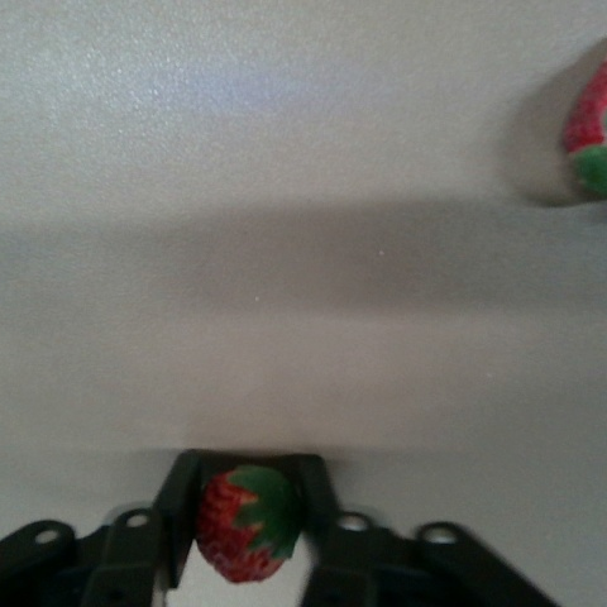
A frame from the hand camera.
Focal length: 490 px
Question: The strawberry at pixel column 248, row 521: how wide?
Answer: about 2.9cm

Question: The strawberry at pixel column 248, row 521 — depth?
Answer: about 13.3cm

